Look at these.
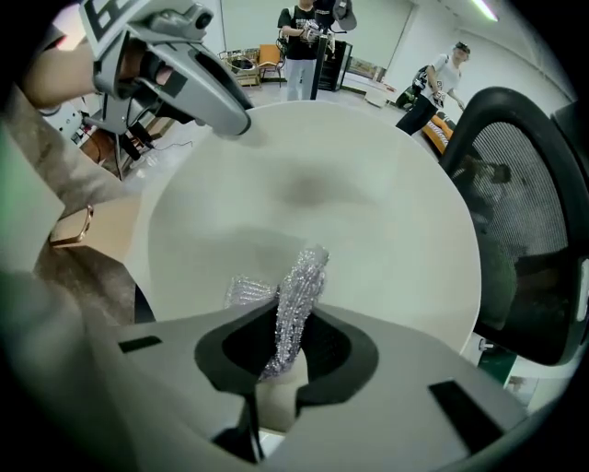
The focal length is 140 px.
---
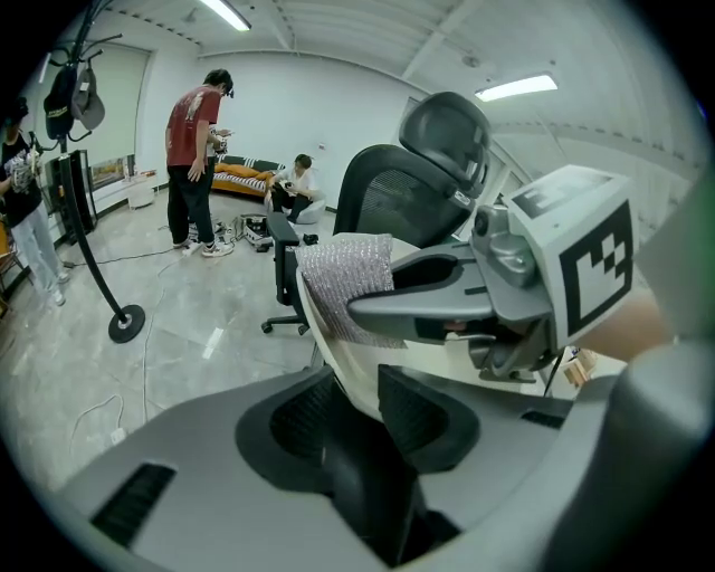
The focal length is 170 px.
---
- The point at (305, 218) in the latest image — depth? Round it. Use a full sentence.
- The point at (305, 218) in the latest image has a depth from the camera of 2.33 metres.
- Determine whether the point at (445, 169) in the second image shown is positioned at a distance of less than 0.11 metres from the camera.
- no
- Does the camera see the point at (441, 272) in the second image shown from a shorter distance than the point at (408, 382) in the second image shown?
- no
